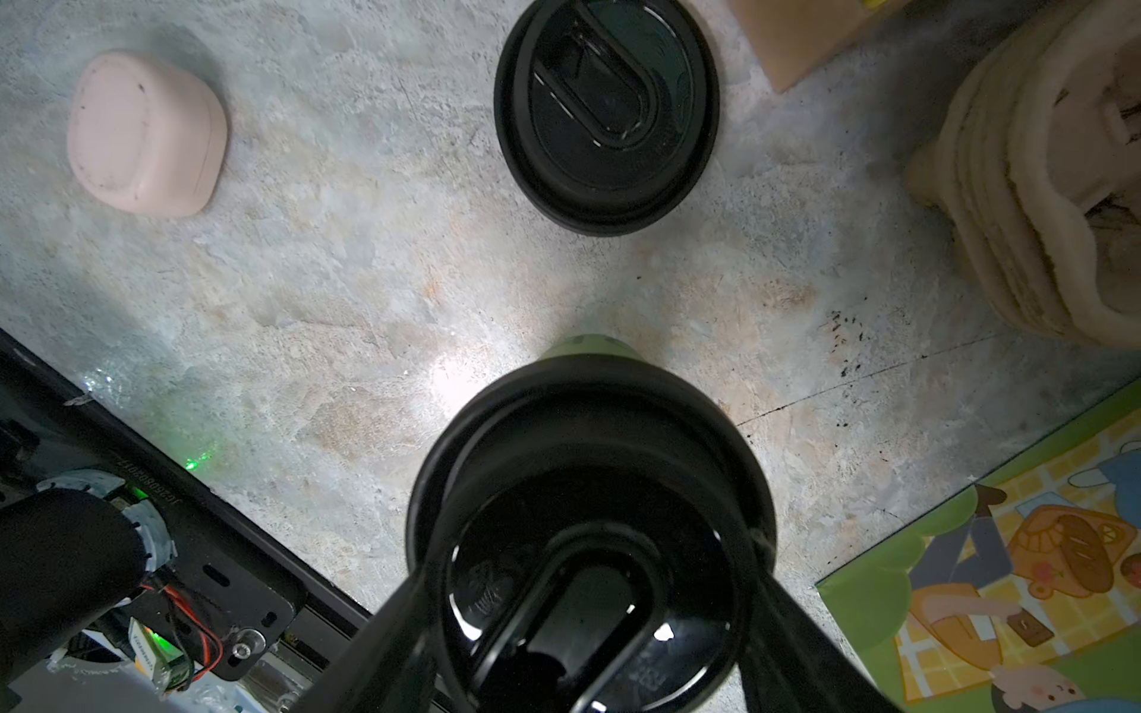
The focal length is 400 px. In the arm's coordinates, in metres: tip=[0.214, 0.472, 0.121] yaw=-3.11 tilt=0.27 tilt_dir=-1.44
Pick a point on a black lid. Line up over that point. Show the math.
Black lid: at (608, 97)
Spot straight below the gripper: (582, 579)
Offset right in the picture ≈ 0.008 m
Offset up in the picture ≈ 0.124 m
Picture right, in the arm's axes = (cos(yaw), sin(yaw)) = (cos(-3.11), sin(-3.11)) = (-1.000, -0.032)
Picture up, in the arm's axes = (-sin(yaw), cos(yaw)) = (0.032, -1.000)
Move = offset right · picture right + offset up · picture up = 0.008 · (-1.000, -0.032) + 0.124 · (0.032, -1.000) = (-0.004, -0.124) m
Goal = tip + move = (0.214, 0.472) + (-0.004, -0.124) = (0.210, 0.348) m
Distance to move = √((-0.004)² + (-0.124)²) = 0.124 m
Already lined up (within 0.02 m)? 0.124 ≥ 0.02, so no
